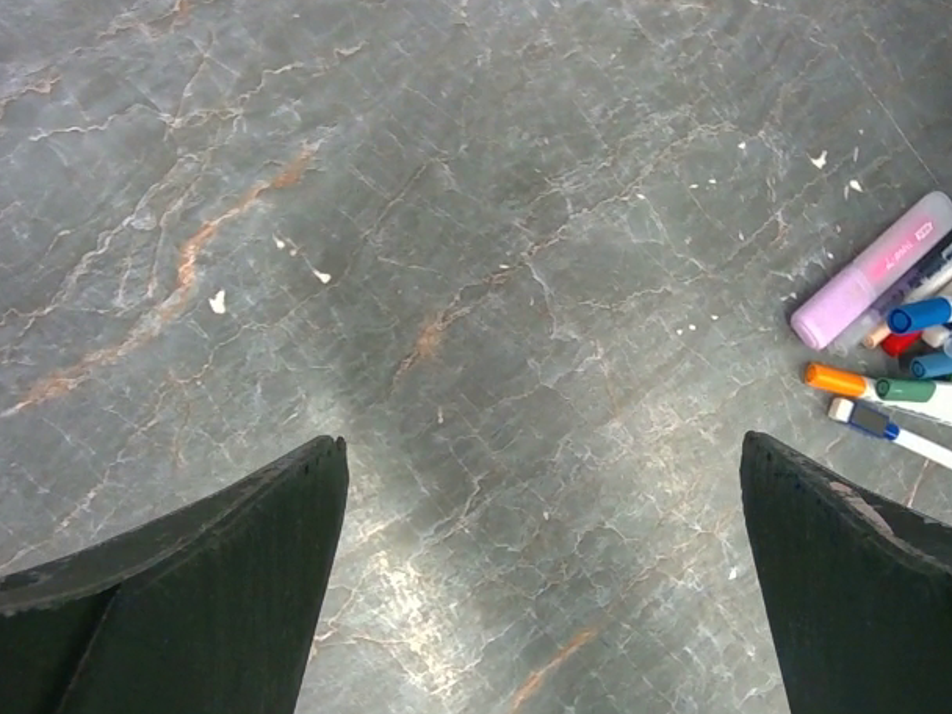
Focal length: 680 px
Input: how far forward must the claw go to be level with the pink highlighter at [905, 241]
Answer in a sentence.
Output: To be level with the pink highlighter at [905, 241], the gripper must still advance 19.4 cm.
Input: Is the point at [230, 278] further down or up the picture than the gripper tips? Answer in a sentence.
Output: In the picture, the point at [230, 278] appears further up.
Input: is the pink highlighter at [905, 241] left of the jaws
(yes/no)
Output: no
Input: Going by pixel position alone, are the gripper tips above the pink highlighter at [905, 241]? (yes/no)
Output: No.
